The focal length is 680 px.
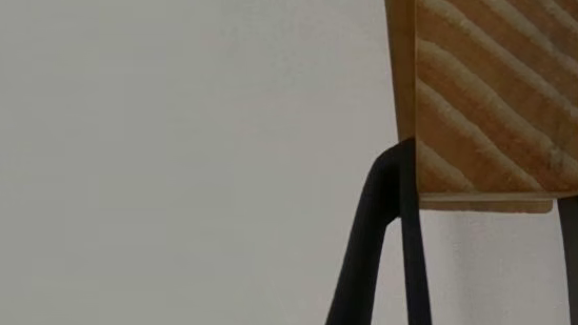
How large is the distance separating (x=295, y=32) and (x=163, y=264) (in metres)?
0.100

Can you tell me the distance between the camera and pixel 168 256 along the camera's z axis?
0.230 meters

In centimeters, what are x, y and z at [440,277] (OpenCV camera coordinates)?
(4.5, 3.4, 19.7)

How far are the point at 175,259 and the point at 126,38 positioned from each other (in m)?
0.076

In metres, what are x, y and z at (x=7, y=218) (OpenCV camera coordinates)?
(-0.088, 0.019, 0.243)

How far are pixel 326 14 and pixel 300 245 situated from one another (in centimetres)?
7.5

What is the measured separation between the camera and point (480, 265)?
190mm

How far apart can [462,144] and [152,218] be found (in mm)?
145

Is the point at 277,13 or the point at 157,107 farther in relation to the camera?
the point at 157,107

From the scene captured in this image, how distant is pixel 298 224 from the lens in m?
0.204

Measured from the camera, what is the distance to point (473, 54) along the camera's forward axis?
91 mm

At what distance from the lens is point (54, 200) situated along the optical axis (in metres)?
0.231

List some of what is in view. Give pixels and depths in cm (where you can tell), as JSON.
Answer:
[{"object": "rectangular block", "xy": [403, 15]}, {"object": "striped-grain triangular block", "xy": [498, 78], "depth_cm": 9.0}]

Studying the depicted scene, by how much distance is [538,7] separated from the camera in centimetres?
8.8

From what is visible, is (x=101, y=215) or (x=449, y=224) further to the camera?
(x=101, y=215)

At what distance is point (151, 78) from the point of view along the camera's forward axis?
0.191m

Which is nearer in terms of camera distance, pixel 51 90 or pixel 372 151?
pixel 372 151

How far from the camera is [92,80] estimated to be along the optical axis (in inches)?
7.81
